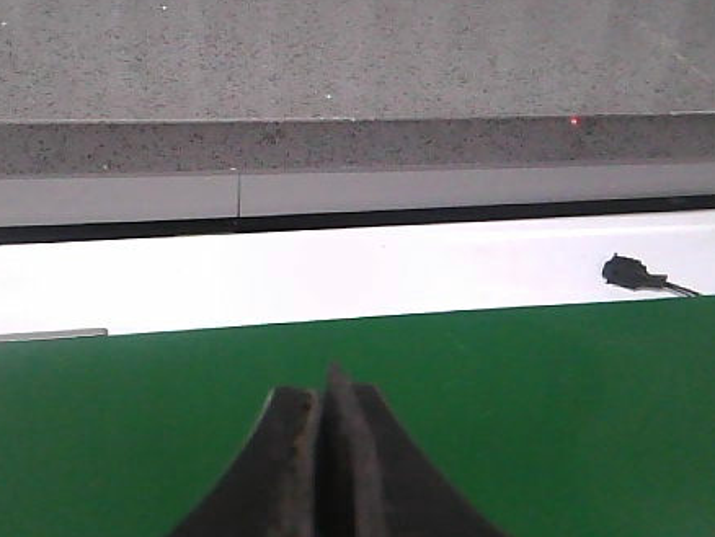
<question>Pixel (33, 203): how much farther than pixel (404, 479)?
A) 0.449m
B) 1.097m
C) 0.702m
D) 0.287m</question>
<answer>A</answer>
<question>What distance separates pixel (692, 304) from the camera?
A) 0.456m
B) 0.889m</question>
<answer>A</answer>
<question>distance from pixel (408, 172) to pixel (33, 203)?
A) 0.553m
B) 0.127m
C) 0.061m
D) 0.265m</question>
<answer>D</answer>
